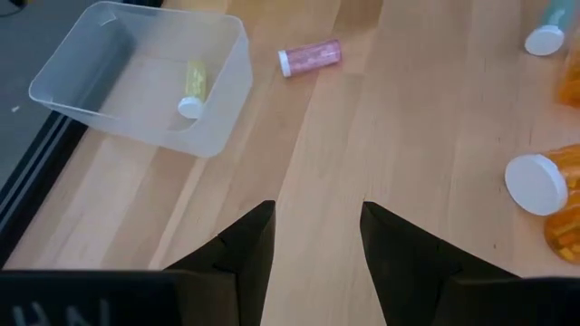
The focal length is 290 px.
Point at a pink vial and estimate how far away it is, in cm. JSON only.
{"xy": [311, 57], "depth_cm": 30.1}
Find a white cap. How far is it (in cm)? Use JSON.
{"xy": [535, 179], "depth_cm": 21.0}
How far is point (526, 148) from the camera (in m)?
0.251
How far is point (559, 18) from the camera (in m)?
0.269
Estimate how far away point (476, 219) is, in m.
0.236
